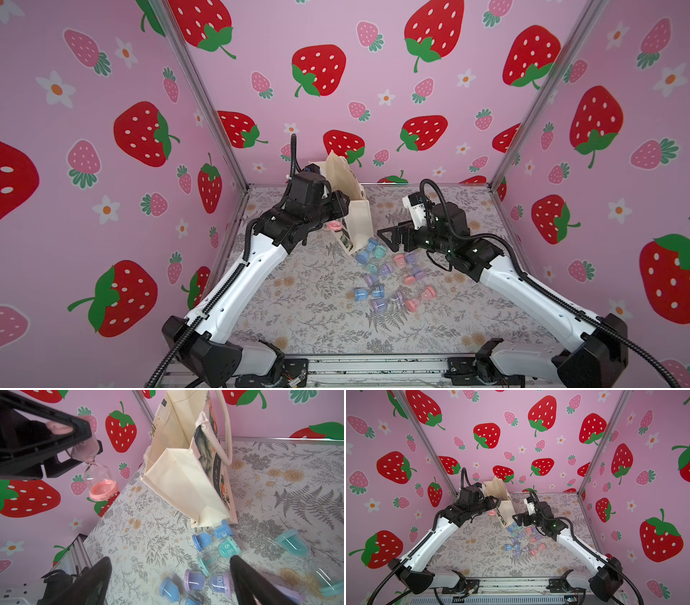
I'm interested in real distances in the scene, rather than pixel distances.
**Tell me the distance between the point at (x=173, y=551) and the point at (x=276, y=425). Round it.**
About 52cm, straight-line.

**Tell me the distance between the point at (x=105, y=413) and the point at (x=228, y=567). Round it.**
About 75cm, straight-line.

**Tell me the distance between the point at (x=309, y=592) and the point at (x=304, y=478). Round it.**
About 25cm, straight-line.

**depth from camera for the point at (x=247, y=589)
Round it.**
Maybe 8cm.

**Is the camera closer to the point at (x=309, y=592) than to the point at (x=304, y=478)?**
yes

